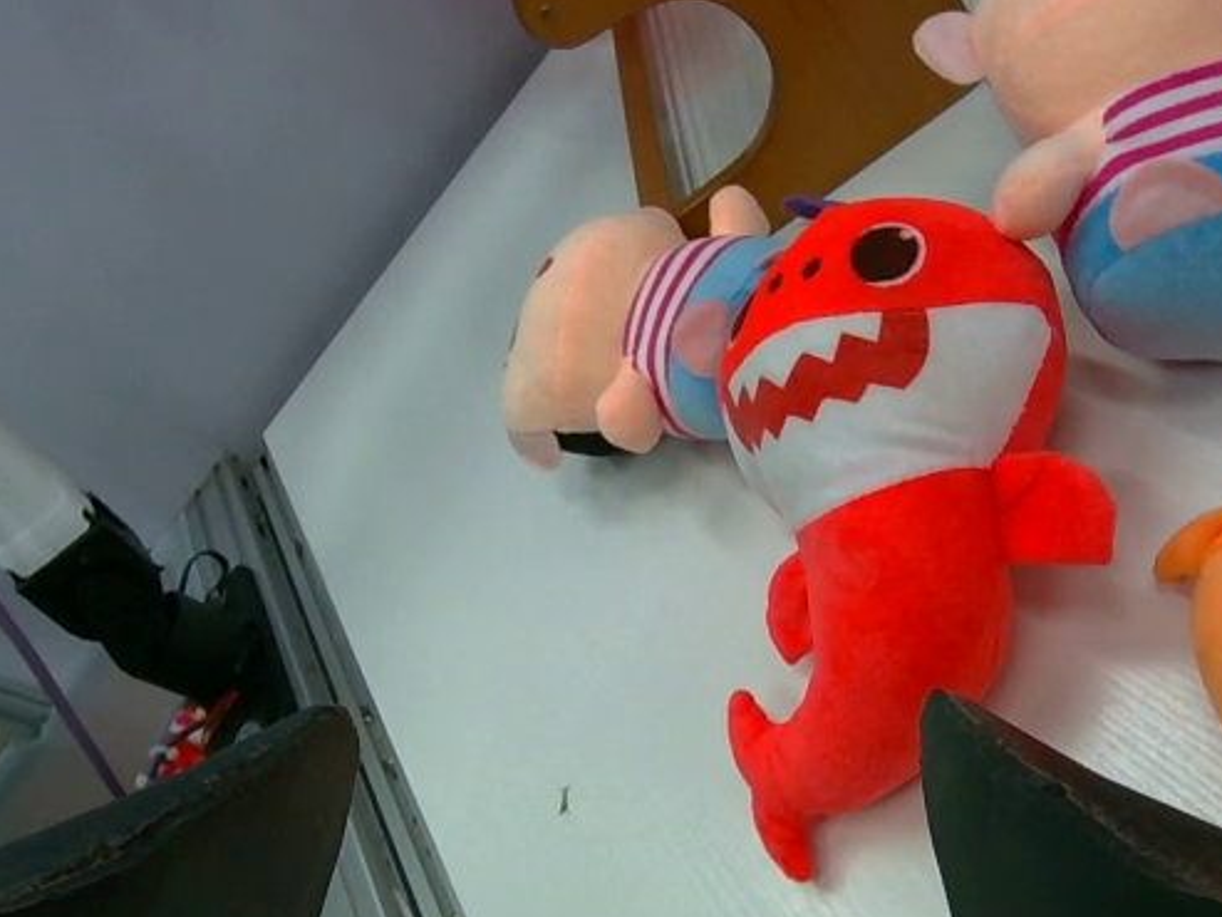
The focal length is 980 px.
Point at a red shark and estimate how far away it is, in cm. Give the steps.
Location: (893, 372)
Edges: (797, 540), (1114, 533)
Apparent size = sqrt((1114 - 797)^2 + (540 - 533)^2) = 317 px
Physical size ≈ 9.1 cm
Distance from the camera = focal length * physical size / apparent size = 980 * 9.1 / 317 = 28.1 cm
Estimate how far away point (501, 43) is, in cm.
81.2
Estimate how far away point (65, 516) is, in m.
0.562
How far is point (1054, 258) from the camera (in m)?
0.345
